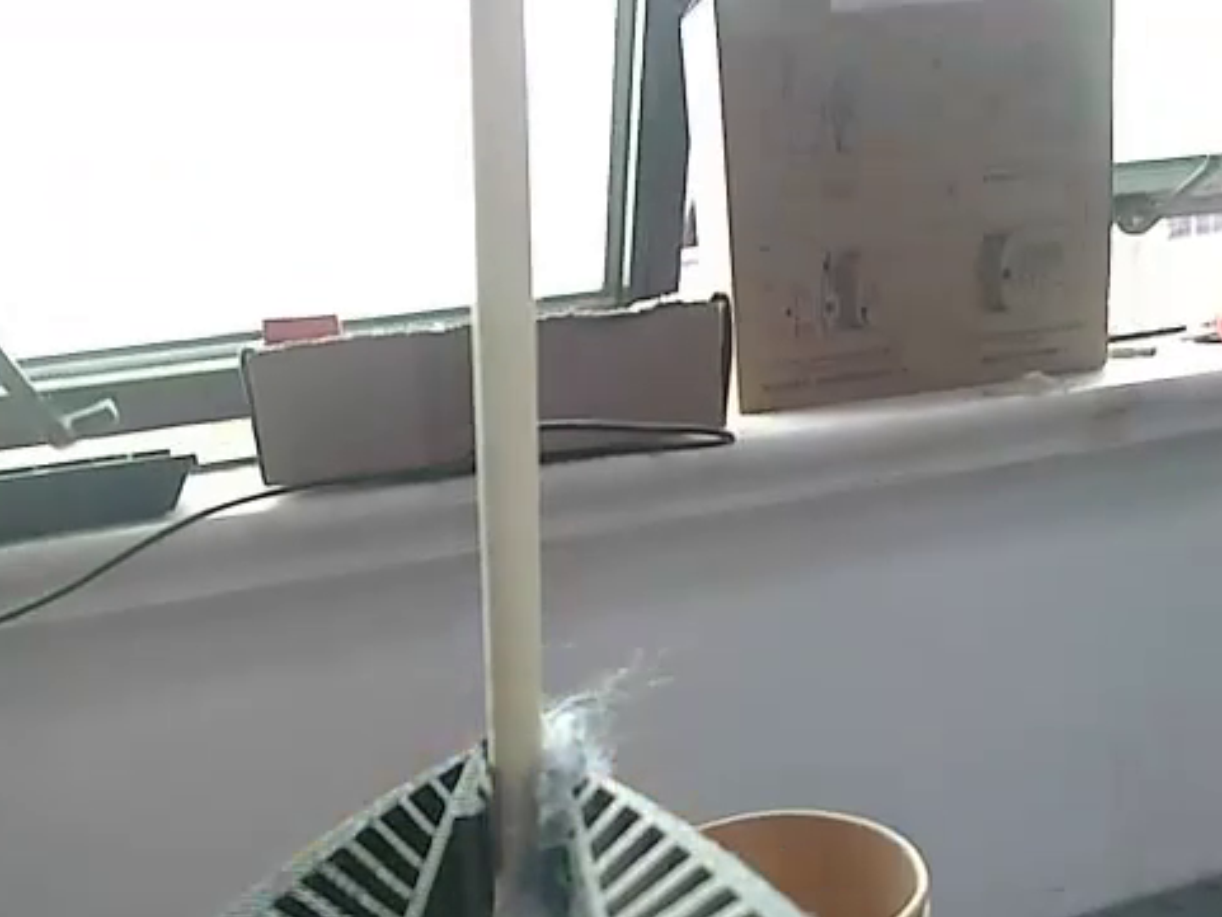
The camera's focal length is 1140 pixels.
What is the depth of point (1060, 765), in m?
0.574
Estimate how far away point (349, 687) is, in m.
0.472
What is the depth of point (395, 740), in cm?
48.0
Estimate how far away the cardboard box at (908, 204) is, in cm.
55.1
